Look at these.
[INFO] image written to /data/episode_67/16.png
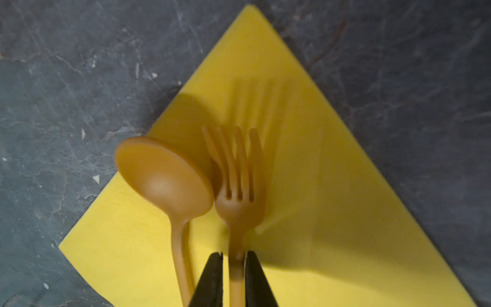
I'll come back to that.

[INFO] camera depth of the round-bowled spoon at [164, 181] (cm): 8
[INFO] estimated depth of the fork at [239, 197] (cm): 8
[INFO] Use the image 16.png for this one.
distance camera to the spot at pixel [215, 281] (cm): 7
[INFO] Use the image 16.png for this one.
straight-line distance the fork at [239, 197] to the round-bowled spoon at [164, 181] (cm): 3
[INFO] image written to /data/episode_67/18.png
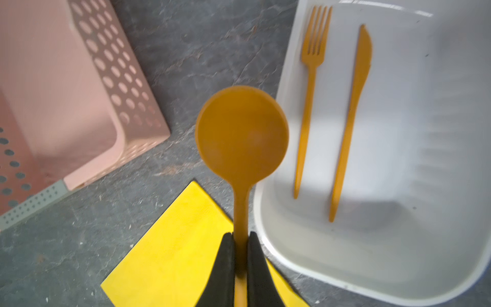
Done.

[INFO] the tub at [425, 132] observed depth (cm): 17
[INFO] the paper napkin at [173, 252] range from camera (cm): 22
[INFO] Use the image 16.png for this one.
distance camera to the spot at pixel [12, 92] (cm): 10
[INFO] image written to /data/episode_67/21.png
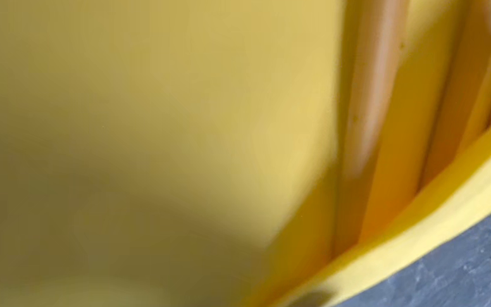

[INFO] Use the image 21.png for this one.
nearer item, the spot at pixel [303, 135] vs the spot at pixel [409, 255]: spot at pixel [303, 135]
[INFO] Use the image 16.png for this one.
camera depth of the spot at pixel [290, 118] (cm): 7
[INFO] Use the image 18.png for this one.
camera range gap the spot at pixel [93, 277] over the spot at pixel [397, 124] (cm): 6
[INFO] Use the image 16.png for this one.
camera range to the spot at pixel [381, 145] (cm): 7
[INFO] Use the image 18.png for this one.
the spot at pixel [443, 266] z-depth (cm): 13
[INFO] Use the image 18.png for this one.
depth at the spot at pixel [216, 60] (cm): 19
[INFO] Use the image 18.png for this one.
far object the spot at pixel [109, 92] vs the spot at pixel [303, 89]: spot at pixel [303, 89]
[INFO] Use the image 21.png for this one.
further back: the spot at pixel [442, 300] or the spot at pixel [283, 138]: spot at pixel [442, 300]
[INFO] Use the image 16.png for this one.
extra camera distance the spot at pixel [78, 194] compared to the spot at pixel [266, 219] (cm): 3
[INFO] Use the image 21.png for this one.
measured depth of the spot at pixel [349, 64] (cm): 8
